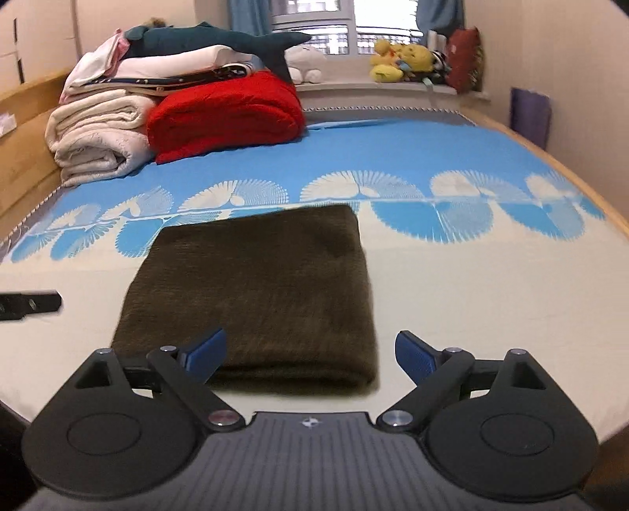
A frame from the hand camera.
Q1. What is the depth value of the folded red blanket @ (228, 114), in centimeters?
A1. Approximately 84.7 cm

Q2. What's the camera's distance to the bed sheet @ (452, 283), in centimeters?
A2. Approximately 38.9 cm

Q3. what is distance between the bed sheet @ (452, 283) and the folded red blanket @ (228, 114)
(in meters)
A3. Approximately 0.847 m

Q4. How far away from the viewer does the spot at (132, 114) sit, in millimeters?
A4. Approximately 853 mm

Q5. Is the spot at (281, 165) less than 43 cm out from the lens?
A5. No

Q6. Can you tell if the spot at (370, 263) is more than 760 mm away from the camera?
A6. No

